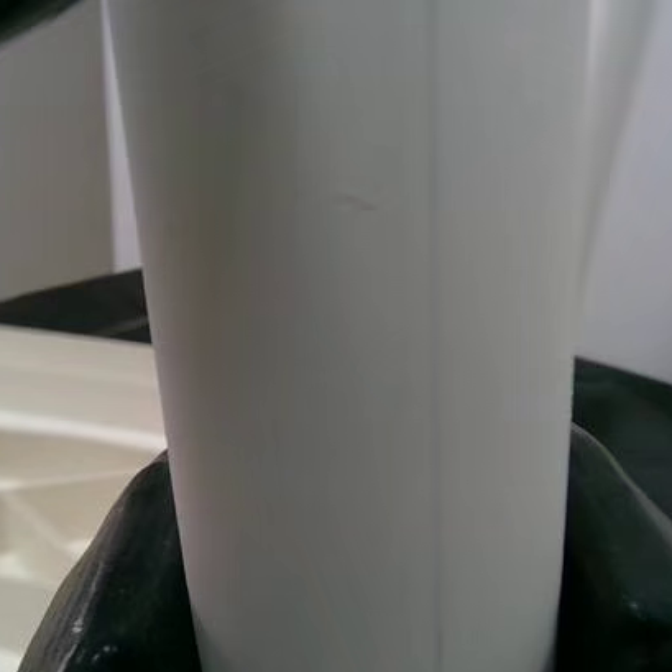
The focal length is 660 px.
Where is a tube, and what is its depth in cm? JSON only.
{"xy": [360, 329], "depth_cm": 5.2}
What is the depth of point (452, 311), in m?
0.05
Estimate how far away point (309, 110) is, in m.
0.05
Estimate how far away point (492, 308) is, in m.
0.05
